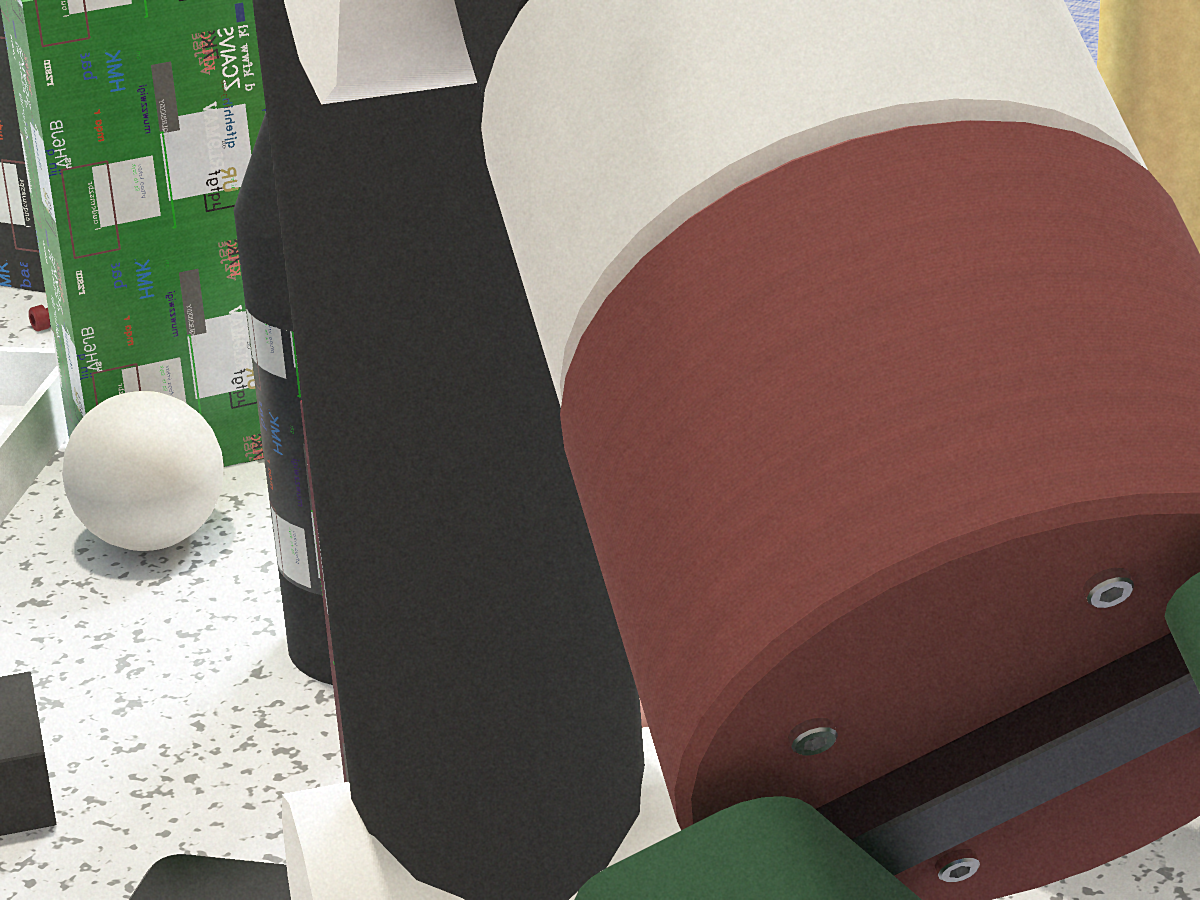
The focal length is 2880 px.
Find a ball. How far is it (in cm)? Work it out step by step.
Pixel: (143, 470)
Edges: (86, 414), (199, 527)
Apparent span = sqrt((199 - 86)^2 + (527 - 414)^2) = 160 px
Physical span: about 6.6 cm
Depth = focal length * physical span / apparent span = 2880 * 6.6 / 160 = 118.8 cm
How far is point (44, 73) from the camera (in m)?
1.17
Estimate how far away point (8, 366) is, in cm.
133.1
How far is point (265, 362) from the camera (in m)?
1.06
